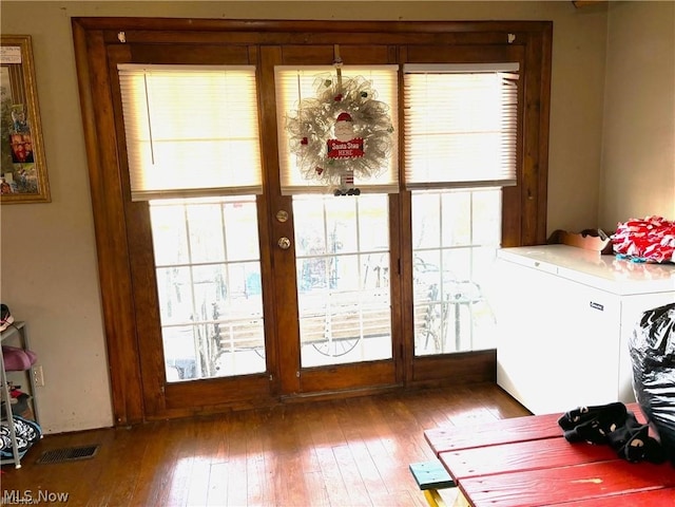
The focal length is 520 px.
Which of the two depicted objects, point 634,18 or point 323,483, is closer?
point 323,483

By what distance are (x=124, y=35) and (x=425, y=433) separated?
2.29 m

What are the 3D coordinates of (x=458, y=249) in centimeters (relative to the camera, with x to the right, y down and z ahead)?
(71, -2, 307)

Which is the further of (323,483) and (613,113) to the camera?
(613,113)

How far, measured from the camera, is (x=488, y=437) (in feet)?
5.70

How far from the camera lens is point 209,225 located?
2.80 meters

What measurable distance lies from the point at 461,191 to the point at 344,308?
3.12ft

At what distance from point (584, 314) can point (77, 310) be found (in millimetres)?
2467

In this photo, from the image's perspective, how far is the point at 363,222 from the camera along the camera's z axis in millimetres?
2953

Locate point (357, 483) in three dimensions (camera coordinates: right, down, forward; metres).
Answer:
(0.08, 0.99, 2.26)

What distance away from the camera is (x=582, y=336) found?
7.61 feet

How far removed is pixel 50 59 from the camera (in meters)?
2.51

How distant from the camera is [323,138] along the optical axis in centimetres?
274

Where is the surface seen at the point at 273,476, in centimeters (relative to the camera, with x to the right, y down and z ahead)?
(-28, 99, 233)

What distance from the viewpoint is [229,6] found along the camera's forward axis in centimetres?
261

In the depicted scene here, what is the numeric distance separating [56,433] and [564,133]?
3.26 metres

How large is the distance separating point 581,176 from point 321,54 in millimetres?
1682

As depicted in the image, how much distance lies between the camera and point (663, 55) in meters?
2.62

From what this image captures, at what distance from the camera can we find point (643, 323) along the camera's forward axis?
1700 millimetres

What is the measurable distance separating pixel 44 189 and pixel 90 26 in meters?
0.82
